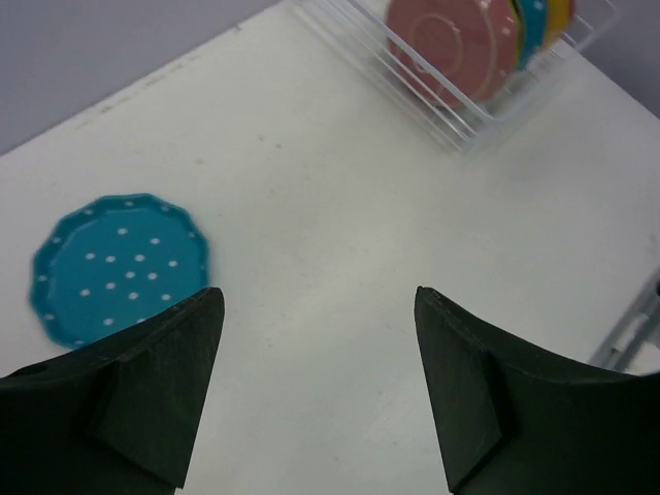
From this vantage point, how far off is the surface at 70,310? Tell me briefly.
Depth: 443 mm.
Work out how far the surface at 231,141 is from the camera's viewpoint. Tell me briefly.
About 550 mm.
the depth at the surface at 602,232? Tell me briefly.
About 575 mm.
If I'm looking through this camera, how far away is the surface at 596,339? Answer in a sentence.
Its depth is about 519 mm.
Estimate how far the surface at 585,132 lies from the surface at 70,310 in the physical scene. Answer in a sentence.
They're about 762 mm apart.
